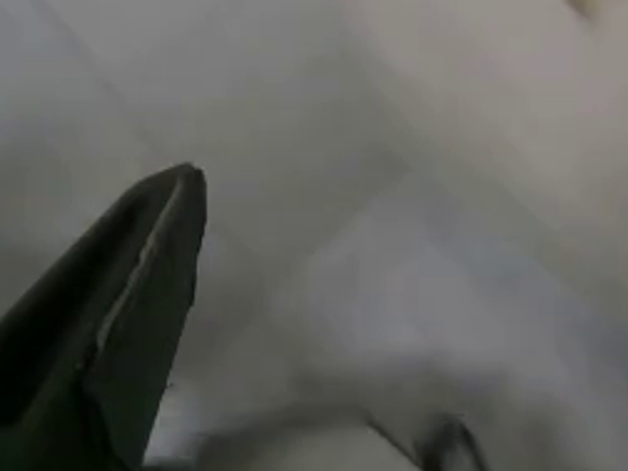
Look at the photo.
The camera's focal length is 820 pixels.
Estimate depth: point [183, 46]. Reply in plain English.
Point [183, 46] has a depth from the camera of 77.8 cm.
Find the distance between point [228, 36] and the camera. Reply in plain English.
The camera sees point [228, 36] at a depth of 79.7 cm.
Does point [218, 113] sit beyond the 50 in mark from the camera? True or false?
false
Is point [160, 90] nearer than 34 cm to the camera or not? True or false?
false
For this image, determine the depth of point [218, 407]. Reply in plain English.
The distance between the lens and point [218, 407] is 101.1 cm.
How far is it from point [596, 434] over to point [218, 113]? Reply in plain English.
The Euclidean distance from point [596, 434] to point [218, 113] measures 51.4 cm.
